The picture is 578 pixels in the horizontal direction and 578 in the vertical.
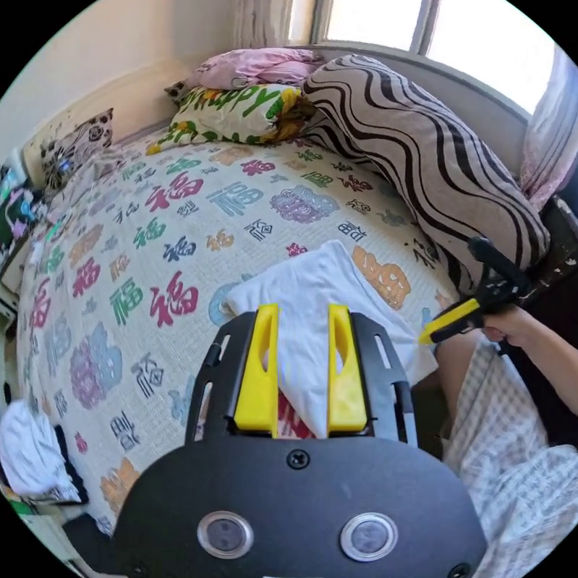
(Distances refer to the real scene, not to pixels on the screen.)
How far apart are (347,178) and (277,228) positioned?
1.330 feet

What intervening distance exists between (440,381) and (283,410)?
339mm

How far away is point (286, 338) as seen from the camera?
35.8 cm

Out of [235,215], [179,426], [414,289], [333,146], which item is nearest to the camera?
[179,426]

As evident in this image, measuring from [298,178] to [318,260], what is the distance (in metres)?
0.384

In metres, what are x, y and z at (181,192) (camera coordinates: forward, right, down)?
(0.600, -0.368, -0.331)

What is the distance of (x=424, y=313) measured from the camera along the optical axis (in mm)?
390

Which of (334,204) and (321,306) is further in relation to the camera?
(334,204)

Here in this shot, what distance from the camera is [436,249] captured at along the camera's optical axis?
480mm

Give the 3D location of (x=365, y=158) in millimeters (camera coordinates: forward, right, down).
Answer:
(710, 309, -551)

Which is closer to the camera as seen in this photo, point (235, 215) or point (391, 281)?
point (391, 281)

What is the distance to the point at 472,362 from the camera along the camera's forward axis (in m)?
0.261

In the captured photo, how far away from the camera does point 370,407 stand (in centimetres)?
6.0

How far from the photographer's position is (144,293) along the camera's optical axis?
1.327ft

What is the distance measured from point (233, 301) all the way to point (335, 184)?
54.2 cm

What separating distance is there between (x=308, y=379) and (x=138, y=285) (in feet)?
1.441

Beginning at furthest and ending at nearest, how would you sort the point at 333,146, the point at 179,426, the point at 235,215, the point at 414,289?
the point at 333,146 > the point at 235,215 > the point at 414,289 > the point at 179,426

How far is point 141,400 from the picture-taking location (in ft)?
0.957

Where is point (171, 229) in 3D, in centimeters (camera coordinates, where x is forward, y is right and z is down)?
(50.4, -33.0, -16.7)

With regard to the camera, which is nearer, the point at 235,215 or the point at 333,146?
the point at 235,215

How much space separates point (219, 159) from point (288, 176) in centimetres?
33.6

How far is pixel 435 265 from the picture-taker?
46.9cm

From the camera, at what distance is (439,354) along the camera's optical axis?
0.349 m
